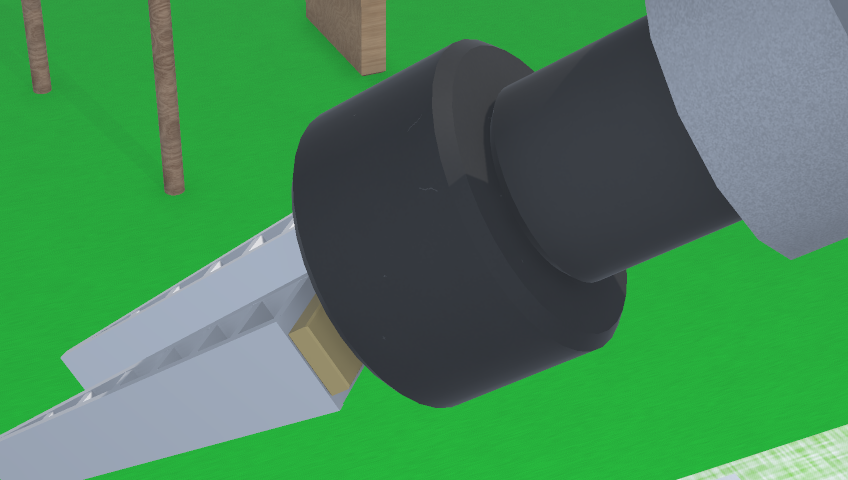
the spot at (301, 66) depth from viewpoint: 2.48m
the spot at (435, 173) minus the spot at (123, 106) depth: -2.01m
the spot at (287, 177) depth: 2.19m
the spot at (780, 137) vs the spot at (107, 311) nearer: The spot at (780, 137)
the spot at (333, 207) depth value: 0.36m
